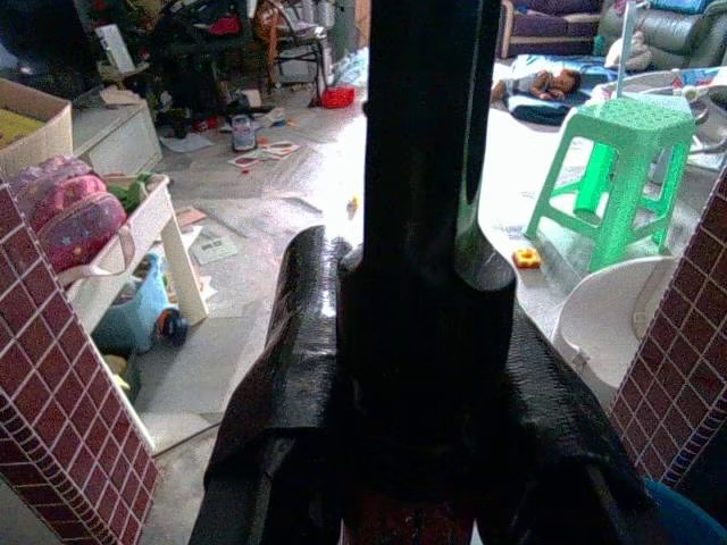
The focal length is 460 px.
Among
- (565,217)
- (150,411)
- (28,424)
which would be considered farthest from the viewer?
(565,217)

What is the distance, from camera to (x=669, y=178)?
1.32 meters

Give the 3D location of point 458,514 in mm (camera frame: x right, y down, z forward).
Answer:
(14, 38, 72)

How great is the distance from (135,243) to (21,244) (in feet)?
1.13

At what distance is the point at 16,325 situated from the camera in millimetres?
535

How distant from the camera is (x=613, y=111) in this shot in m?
1.28

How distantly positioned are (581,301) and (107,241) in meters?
1.01

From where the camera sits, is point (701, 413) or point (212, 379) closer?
point (701, 413)

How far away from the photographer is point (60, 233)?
73.4 centimetres

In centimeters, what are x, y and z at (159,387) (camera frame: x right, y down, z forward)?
(-48.7, 26.9, 106.4)

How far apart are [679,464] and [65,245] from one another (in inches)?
39.95

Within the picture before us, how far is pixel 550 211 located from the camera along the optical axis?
1.44 metres

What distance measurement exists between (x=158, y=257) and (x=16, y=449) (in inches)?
27.13

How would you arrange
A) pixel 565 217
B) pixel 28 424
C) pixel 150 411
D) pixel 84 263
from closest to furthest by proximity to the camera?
pixel 28 424 < pixel 84 263 < pixel 150 411 < pixel 565 217

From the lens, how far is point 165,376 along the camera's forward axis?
108.8cm

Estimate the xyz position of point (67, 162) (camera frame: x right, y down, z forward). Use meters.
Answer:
(-0.527, -0.192, 0.796)

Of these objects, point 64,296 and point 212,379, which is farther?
point 212,379

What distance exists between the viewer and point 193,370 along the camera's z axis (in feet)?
3.62

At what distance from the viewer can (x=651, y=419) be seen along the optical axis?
723mm

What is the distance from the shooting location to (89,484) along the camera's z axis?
2.173 ft

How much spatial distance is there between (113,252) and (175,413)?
39.5cm

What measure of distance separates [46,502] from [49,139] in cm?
64.9
